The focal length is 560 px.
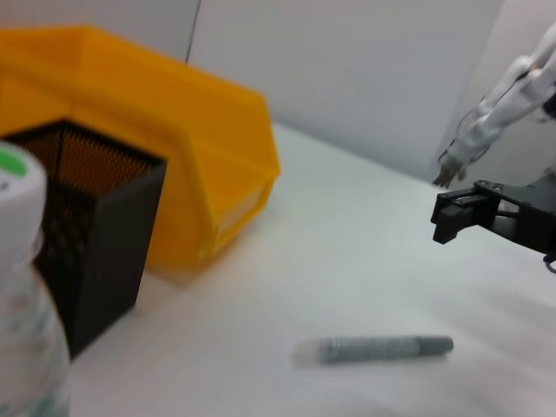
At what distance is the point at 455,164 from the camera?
1.94 meters

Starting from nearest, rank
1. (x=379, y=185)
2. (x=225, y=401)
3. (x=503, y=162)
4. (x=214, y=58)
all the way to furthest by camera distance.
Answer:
(x=225, y=401) < (x=379, y=185) < (x=214, y=58) < (x=503, y=162)

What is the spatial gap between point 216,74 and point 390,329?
21.89 inches

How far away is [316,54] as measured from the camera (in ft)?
2.65

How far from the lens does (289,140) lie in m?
0.78

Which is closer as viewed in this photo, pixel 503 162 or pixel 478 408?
pixel 478 408

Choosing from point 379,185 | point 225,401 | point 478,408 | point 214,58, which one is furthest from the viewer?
point 214,58

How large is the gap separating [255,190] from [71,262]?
0.647 feet

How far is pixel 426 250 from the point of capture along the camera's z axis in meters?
0.58

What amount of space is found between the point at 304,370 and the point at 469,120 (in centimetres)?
167.3

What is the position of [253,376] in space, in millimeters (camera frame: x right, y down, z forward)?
(-15, 103, 346)

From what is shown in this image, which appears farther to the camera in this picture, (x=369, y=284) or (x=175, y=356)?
(x=369, y=284)

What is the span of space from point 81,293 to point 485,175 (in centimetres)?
236.5

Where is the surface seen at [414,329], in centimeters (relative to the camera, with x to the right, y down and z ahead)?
(10.8, 9.5, 44.6)

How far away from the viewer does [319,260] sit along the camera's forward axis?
50.1 centimetres

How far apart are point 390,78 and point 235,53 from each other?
236 mm

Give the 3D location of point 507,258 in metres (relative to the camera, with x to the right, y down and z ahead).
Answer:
(0.254, 0.055, 0.628)

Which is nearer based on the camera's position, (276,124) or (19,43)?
(19,43)

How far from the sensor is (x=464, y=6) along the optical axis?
729mm

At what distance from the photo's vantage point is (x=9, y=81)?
0.40 meters

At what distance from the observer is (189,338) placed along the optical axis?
14.14 inches

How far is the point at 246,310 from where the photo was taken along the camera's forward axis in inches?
15.85

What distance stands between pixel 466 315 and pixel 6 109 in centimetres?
40.2
